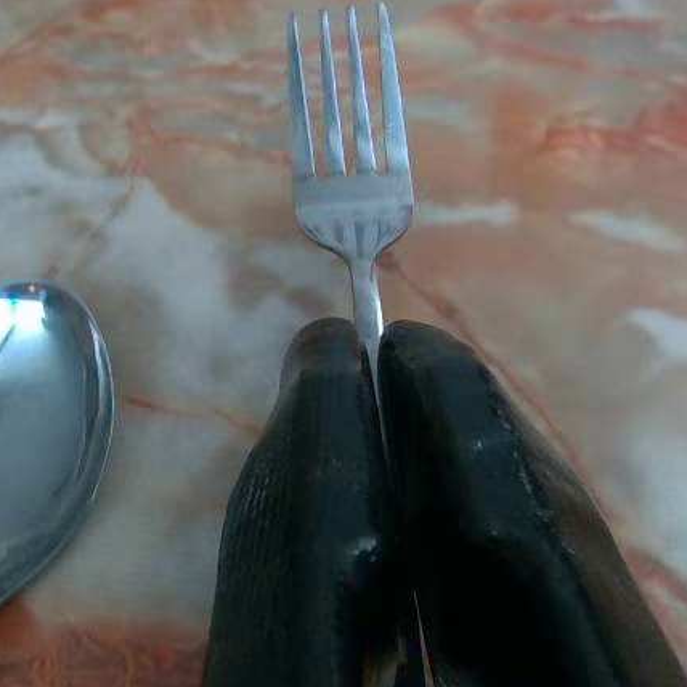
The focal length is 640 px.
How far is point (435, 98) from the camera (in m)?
0.183
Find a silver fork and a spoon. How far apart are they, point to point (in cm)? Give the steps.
Silver fork: at (357, 212), depth ≈ 13.6 cm
Spoon: at (7, 434), depth ≈ 12.1 cm
Difference across the image ≈ 8.1 cm
Depth difference = 13.6 - 12.1 = 1.5 cm
Straight-line distance = √(difference across the image² + depth difference²) = √(8.1² + 1.5²) = 8.2 cm
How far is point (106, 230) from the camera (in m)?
0.167
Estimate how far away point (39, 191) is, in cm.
18.0
